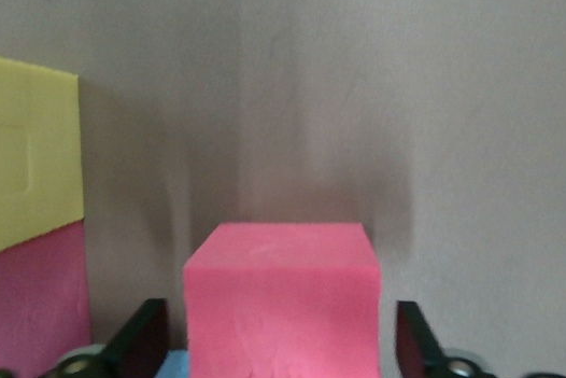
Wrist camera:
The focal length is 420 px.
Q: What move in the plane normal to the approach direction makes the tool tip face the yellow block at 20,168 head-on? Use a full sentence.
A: The alignment correction needed for the yellow block at 20,168 in the gripper's frame is 8.9 cm left and 6.5 cm up.
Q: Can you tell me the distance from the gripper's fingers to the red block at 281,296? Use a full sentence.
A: The distance separating the red block at 281,296 from the fingertips is 4.9 cm.
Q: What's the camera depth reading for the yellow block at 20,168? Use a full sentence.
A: The camera sees the yellow block at 20,168 at a depth of 14.3 cm.
